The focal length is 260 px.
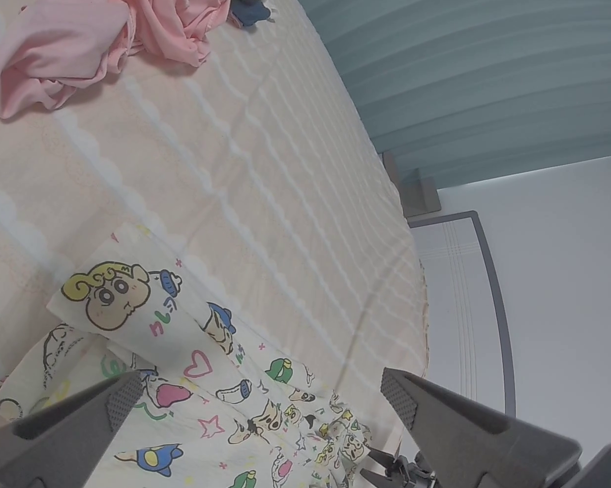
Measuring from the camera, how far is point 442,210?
153.3 cm

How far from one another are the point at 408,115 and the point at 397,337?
1240mm

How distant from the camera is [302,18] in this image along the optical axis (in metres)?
0.751

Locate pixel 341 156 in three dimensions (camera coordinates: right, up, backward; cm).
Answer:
(10.2, 24.1, -69.3)

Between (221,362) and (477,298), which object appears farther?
(477,298)

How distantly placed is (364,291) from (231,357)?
0.488 metres

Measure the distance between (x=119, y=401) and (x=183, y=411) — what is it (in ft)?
0.393

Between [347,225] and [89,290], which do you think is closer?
[89,290]

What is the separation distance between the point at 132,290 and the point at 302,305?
26.6cm

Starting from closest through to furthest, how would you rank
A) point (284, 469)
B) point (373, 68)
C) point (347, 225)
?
point (284, 469) < point (347, 225) < point (373, 68)

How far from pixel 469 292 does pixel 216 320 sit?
49.56 inches

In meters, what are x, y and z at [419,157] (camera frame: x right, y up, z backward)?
(0.742, 0.547, -1.563)

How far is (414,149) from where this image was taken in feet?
5.009

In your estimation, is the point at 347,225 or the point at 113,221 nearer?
the point at 113,221

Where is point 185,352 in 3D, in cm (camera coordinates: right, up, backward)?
(-8.1, -7.6, -15.4)

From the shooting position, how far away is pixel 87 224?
13.6 centimetres

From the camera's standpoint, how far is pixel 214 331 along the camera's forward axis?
18.2cm

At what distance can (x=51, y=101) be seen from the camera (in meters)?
0.107

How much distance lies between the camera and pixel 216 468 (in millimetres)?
169

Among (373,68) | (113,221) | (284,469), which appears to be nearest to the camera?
(113,221)

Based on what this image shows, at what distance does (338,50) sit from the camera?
3.769 feet

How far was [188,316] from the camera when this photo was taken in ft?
0.531

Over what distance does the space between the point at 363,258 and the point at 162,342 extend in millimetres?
593
